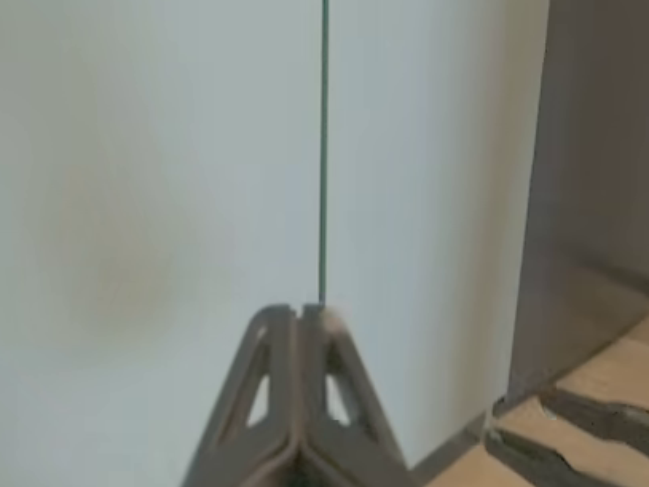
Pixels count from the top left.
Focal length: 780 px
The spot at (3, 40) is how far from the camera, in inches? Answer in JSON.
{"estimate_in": 16.1}
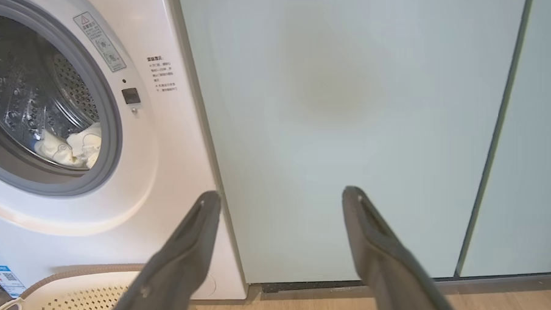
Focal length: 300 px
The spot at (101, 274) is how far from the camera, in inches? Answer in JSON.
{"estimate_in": 23.5}
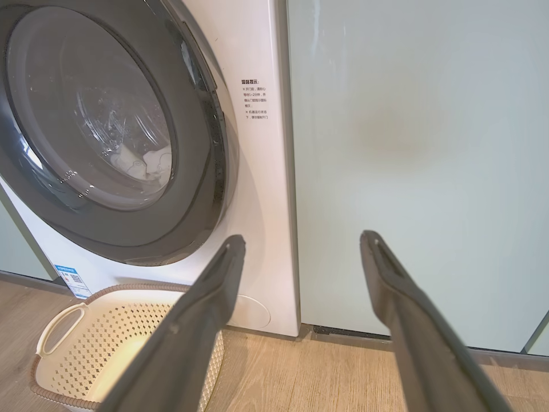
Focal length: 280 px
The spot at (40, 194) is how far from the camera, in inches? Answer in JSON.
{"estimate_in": 19.7}
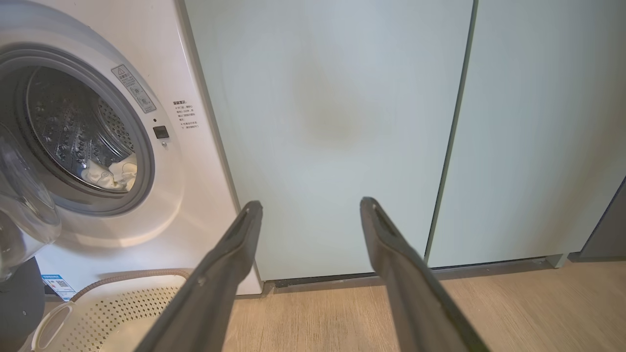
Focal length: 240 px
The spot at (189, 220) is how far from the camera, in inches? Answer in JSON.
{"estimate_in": 19.9}
